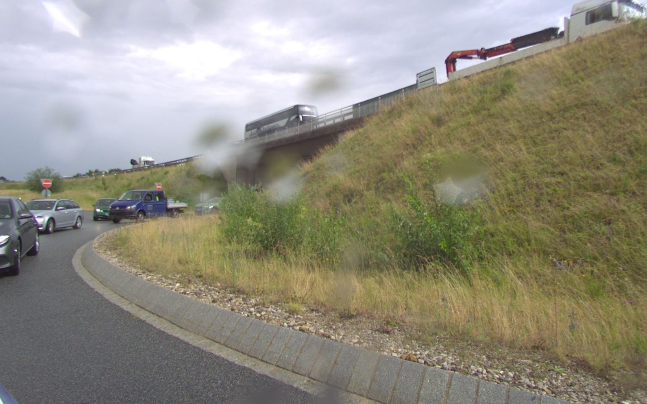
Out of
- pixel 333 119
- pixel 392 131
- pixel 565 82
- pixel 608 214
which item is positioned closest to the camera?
pixel 608 214

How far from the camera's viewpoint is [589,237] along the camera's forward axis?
6.40 m

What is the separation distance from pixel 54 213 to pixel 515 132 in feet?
57.5

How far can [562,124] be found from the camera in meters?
9.74

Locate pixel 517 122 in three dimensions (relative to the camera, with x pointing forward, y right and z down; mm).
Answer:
(11241, 5330, -2126)

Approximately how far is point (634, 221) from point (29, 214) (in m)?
11.2

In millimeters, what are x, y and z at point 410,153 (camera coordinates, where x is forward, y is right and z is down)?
(13322, 2839, -1560)

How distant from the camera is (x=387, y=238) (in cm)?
927

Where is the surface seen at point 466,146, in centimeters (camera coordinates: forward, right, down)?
(1174, 412, -156)

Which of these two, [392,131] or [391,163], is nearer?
[391,163]

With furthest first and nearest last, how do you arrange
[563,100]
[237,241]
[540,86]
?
[540,86], [563,100], [237,241]

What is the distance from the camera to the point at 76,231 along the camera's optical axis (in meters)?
17.9

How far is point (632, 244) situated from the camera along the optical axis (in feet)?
19.2

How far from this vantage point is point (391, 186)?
11.9 m

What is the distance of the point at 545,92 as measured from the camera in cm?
1160

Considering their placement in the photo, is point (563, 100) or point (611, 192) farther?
point (563, 100)

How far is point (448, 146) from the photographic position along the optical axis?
1233 cm

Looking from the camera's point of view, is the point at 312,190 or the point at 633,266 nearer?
the point at 633,266

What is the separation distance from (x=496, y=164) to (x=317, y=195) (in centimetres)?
670

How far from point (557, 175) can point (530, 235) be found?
1.95 m

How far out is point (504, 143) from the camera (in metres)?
10.6

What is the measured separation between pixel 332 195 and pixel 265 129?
33883mm

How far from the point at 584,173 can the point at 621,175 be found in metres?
0.64
